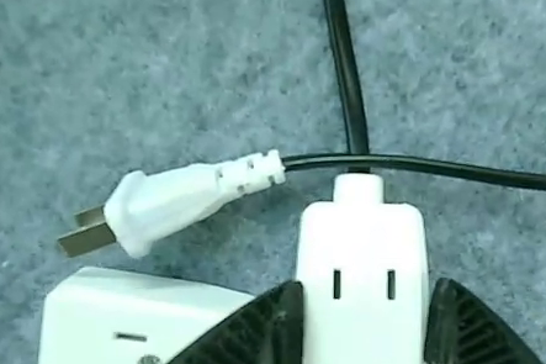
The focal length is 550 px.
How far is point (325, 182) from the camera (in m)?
0.143
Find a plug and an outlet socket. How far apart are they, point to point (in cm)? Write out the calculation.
Plug: at (167, 206), depth ≈ 13.1 cm
Outlet socket: at (360, 253), depth ≈ 12.2 cm
Gap in the image plane ≈ 4.7 cm
Depth gap = 13.1 - 12.2 = 0.9 cm
Straight-line distance = √(gap in the image plane² + depth gap²) = √(4.7² + 0.9²) = 4.8 cm
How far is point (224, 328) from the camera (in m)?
0.105
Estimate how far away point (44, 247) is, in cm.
14.7
